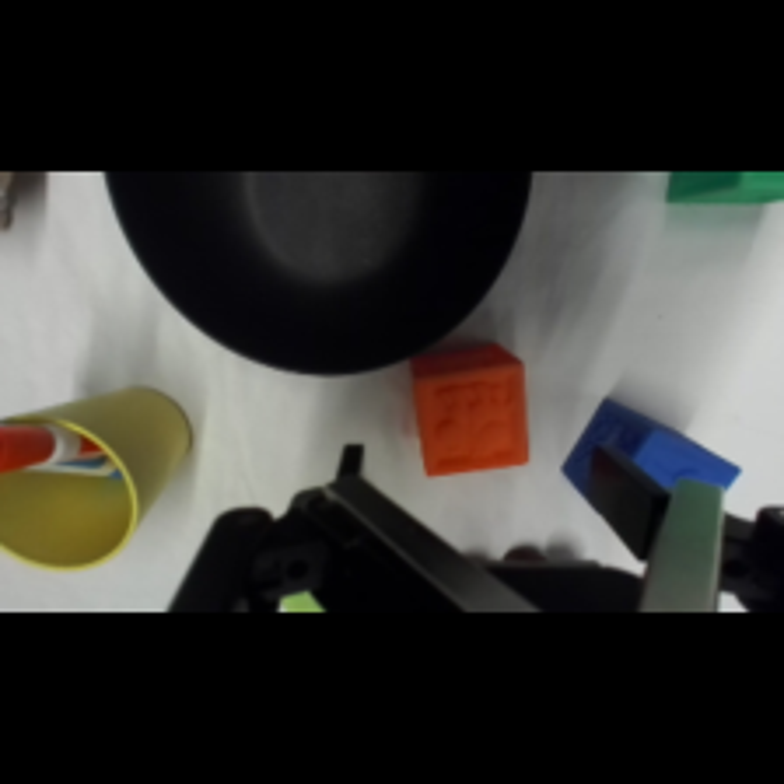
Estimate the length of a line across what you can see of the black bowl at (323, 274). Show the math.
Real size ≈ 15.2 cm
Opposite edges: (152, 273), (498, 273)
Apparent size = 498 - 152 = 346 px
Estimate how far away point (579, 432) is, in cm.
27.5
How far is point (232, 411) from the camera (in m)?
0.27
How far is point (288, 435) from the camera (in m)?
0.27
